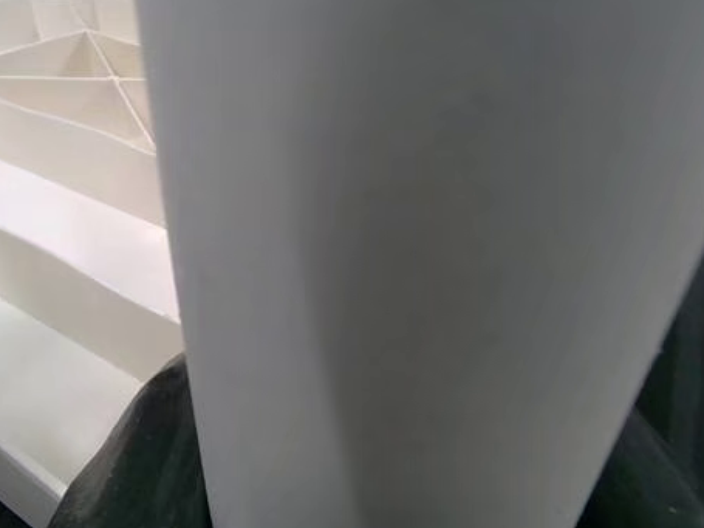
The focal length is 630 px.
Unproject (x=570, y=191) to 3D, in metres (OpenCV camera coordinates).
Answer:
(0.016, -0.005, 0.046)

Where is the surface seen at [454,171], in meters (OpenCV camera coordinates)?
(0.007, -0.006, 0.045)

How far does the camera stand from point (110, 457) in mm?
59

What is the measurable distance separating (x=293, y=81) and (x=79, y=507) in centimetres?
4.3

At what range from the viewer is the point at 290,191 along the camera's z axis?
47mm

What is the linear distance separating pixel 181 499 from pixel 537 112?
1.72 inches

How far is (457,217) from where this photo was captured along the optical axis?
0.152ft

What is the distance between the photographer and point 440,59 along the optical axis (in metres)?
0.041

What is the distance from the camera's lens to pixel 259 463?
0.173 ft

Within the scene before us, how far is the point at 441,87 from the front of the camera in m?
0.042

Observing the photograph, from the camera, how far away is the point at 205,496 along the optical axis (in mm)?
58

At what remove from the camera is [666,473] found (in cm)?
5.9

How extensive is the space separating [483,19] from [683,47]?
14 millimetres

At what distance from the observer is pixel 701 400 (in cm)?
19.3

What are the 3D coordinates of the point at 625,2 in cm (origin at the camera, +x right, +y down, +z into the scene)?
(1.7, -1.6, 4.1)

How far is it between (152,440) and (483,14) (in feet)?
0.157
